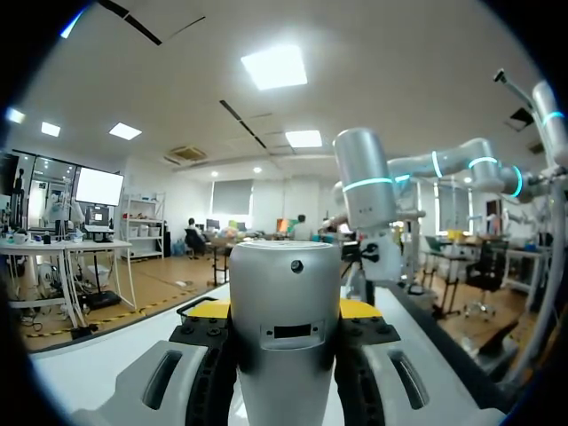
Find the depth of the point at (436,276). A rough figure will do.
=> approximately 275 centimeters
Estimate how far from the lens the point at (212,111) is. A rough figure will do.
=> approximately 230 centimeters
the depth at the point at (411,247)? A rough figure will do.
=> approximately 195 centimeters
